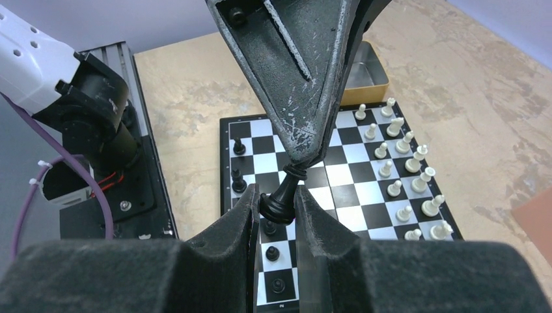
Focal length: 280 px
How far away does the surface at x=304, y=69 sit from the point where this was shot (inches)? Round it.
5 in
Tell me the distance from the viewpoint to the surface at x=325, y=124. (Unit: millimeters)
121 mm
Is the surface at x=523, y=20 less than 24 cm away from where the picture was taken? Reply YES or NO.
NO
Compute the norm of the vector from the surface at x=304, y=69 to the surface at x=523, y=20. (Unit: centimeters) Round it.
68 cm
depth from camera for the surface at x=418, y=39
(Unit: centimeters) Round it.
57 cm
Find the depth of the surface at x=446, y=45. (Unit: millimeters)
559 mm
